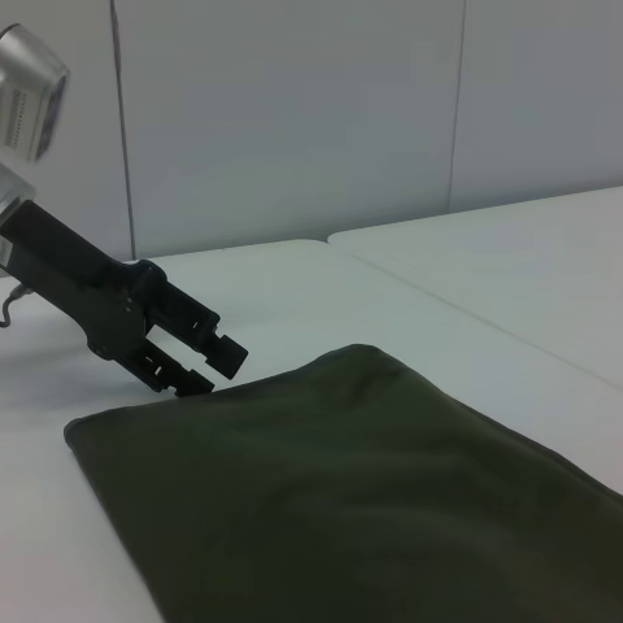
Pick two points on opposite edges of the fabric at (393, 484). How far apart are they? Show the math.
Physical size ≈ 25.8 cm
Opposite edges: (92, 484), (600, 484)
Size in the image = 600 - 92 = 508 px
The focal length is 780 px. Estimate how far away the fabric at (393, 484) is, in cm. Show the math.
Distance = focal length · physical size / size in the image = 780 · 25.8 / 508 = 39.6 cm
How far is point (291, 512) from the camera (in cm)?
37.7
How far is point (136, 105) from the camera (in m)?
0.745
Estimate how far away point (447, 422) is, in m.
0.464
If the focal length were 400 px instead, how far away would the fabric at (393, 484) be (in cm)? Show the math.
Distance = focal length · physical size / size in the image = 400 · 25.8 / 508 = 20.3 cm
